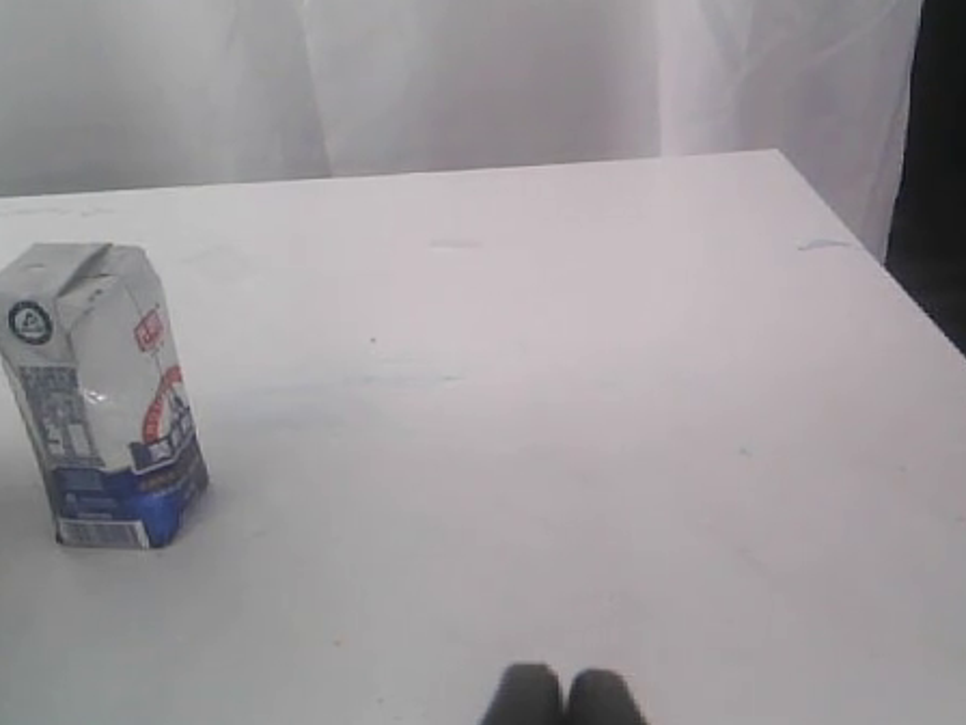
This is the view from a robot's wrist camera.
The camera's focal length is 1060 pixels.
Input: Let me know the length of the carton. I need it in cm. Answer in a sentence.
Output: The estimated length of the carton is 11.3 centimetres.
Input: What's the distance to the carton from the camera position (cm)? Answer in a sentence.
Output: Seen from the camera, the carton lies at a depth of 36.3 centimetres.
